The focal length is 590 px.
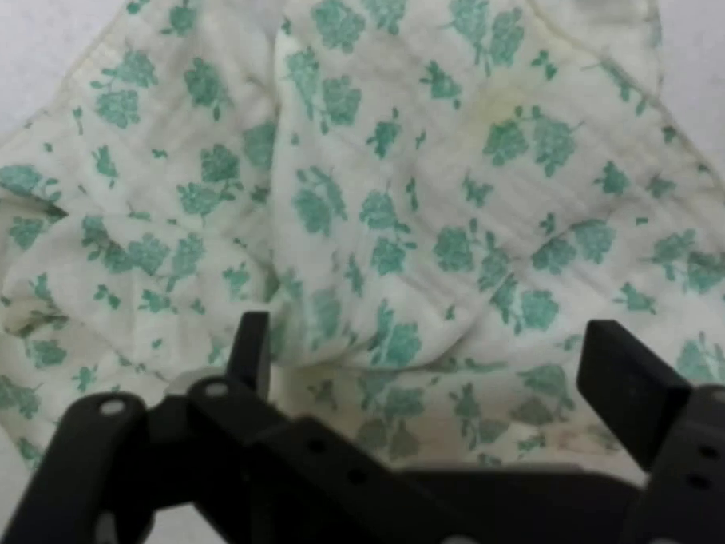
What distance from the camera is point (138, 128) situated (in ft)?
0.593

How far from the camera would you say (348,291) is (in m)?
0.171

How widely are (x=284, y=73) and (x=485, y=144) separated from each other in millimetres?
62

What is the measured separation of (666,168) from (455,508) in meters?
0.129

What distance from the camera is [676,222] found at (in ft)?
0.595

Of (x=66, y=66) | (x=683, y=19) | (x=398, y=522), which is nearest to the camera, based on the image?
(x=398, y=522)

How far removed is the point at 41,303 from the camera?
18.7cm

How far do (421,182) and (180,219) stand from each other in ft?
0.254

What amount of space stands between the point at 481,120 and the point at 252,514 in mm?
124

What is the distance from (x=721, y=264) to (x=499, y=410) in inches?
3.14

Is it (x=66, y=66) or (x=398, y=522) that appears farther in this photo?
(x=66, y=66)

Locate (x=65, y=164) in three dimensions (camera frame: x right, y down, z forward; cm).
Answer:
(-9.6, -3.5, 18.3)

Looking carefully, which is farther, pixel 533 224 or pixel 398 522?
pixel 533 224

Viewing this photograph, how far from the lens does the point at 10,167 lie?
182 millimetres

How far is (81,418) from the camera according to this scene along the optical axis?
0.331 feet

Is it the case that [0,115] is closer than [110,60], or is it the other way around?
[110,60]

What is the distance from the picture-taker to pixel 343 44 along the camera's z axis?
169mm

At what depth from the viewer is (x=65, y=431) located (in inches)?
3.84

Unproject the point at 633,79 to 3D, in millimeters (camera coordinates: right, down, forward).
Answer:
(74, -53, 168)

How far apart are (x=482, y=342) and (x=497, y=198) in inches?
1.75

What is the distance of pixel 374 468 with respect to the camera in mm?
88

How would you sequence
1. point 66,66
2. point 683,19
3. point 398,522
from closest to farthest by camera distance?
point 398,522
point 683,19
point 66,66

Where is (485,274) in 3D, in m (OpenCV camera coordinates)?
(0.036, 0.001, 0.179)
